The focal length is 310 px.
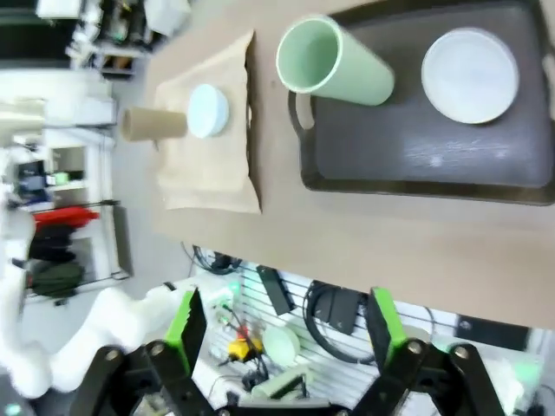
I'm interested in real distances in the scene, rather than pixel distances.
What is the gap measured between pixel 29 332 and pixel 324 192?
4.748 m

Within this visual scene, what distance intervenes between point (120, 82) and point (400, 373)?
4.385 meters

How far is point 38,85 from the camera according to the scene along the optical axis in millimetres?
2931

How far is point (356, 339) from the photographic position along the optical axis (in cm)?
67.2

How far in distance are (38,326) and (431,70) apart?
492.1cm

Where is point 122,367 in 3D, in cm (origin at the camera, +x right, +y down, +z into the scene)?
(-5.3, 5.1, 8.7)

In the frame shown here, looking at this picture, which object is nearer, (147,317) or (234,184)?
(234,184)

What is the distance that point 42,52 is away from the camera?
2.834 meters

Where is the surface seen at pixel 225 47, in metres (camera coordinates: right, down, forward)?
(-0.127, -0.379, 0.640)

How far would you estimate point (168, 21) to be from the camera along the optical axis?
2175 millimetres

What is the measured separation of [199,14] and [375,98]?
8.091ft

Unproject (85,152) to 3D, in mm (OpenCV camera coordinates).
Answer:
(-2668, -845, 3654)

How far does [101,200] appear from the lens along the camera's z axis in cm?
397.0

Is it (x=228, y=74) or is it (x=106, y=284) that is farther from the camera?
(x=106, y=284)

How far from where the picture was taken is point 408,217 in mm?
422

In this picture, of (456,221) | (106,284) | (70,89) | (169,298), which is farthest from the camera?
(106,284)

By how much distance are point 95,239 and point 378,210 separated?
4.496m

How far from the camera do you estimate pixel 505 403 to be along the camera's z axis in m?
0.367

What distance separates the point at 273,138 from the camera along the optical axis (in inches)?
22.75

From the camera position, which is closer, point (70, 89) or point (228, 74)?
point (228, 74)

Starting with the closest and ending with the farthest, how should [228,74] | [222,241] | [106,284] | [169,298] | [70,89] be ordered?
[228,74], [222,241], [169,298], [70,89], [106,284]

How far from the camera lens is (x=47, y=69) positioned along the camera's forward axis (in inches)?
116.25

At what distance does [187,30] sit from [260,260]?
8.123ft
